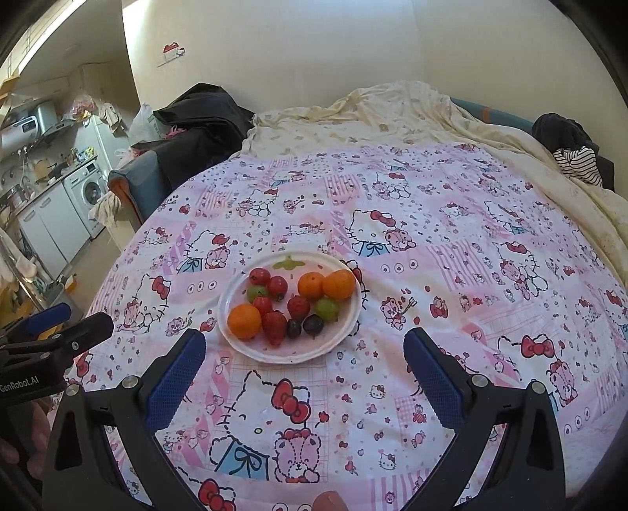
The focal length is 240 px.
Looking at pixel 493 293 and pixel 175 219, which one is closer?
pixel 493 293

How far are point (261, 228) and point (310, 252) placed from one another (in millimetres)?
150

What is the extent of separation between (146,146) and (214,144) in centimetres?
43.2

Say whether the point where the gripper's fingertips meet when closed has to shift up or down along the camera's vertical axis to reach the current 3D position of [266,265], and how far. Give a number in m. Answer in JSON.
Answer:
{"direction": "up", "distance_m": 0.029}

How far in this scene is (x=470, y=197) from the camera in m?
0.454

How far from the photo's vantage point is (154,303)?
35.1 centimetres

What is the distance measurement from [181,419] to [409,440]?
9.67 inches

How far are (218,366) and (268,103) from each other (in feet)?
5.250

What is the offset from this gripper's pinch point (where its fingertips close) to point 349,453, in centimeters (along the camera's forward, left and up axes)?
(3.8, -4.1, -13.9)

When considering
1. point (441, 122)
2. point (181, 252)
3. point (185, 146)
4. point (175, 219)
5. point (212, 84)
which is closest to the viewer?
point (181, 252)

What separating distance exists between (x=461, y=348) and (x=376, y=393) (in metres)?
0.108

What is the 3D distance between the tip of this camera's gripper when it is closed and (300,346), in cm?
17.2

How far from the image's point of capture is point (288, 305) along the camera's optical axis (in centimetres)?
31.9

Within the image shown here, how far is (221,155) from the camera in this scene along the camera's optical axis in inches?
42.64

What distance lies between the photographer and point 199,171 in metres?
0.895

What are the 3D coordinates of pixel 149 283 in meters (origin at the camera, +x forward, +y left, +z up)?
(0.368, 0.277, -0.041)

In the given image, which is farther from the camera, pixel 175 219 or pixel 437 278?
pixel 175 219

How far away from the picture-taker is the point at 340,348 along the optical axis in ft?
0.899

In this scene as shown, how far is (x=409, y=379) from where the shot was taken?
217mm

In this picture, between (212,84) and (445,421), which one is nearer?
(445,421)

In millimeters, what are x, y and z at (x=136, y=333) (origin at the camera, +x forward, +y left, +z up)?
(293, 255, -110)

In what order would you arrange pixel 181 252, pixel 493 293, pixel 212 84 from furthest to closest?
pixel 212 84
pixel 181 252
pixel 493 293

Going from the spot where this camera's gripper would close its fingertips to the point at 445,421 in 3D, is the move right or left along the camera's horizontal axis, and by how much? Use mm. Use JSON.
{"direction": "right", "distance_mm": 49}

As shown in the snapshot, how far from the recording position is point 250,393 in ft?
0.802

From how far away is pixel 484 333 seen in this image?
0.750 ft

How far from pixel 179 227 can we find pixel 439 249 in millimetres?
519

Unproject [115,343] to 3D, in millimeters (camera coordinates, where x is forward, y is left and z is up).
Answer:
(270, 287, -125)
